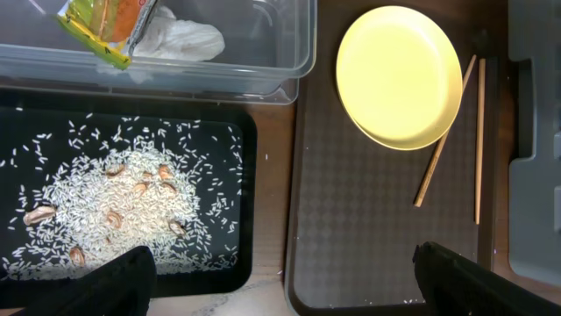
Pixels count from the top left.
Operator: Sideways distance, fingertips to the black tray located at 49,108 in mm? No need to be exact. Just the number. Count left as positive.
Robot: +234
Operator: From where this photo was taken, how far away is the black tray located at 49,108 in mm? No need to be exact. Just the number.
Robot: 283
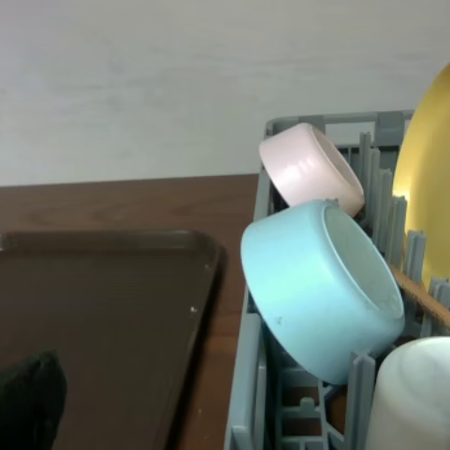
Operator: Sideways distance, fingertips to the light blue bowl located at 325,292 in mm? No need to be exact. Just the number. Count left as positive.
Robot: -32
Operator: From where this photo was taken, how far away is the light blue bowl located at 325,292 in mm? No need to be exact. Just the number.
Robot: 219
